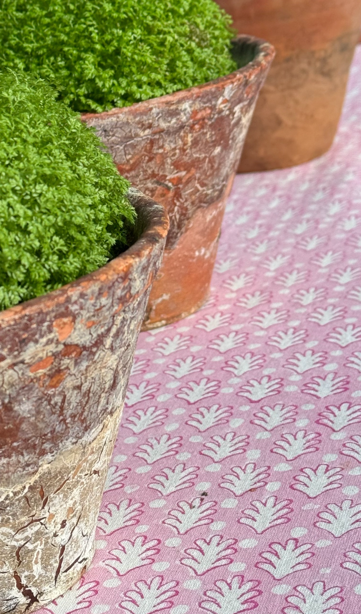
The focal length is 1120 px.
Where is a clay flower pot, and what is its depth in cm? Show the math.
Position in the image: (188, 169)
Edges: (157, 326), (238, 39)
Size in pixels = sqrt((238 - 157)^2 + (326 - 39)^2) = 298 px
True size: about 14.0 cm
Depth = focal length * true size / size in pixels = 1120 * 14.0 / 298 = 52.6 cm
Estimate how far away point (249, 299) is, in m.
0.599
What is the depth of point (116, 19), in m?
0.496
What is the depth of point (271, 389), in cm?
51.8
